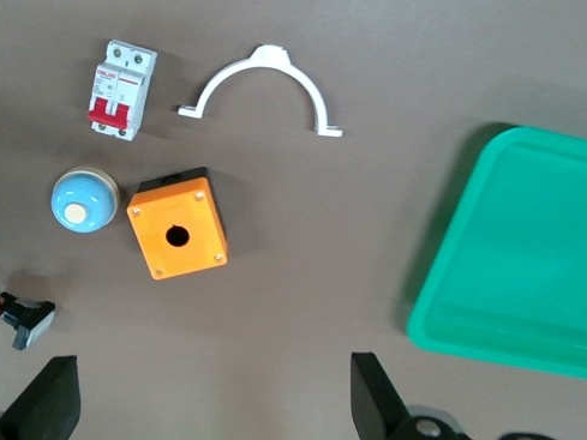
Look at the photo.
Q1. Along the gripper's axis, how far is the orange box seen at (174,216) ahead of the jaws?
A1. 252 mm.

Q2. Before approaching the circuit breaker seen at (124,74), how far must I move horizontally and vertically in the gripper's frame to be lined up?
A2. Left by 83 mm / up by 129 mm.

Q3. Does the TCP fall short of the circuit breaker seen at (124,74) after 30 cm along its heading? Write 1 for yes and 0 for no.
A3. 0

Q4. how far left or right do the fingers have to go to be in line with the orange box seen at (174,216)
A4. Left by 49 mm.

